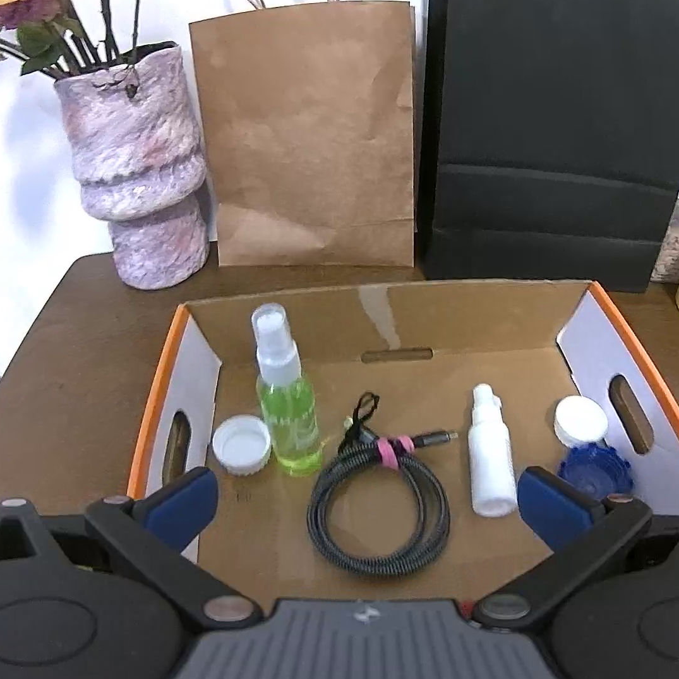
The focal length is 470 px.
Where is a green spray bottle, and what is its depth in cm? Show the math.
Pixel: (285, 390)
Edges: (258, 396), (310, 384)
Apparent size = sqrt((310 - 258)**2 + (396 - 384)**2) = 53 px
True size ~ 3.0 cm
Distance from the camera = focal length * true size / apparent size = 470 * 3.0 / 53 = 26.6 cm
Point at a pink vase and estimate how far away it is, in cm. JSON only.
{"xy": [131, 128], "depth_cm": 32.9}
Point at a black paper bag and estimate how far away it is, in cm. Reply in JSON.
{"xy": [566, 71], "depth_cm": 31.3}
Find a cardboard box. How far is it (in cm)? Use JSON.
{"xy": [419, 345], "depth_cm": 38.5}
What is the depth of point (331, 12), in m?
0.33
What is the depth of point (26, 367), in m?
0.38
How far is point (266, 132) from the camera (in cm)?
40.3
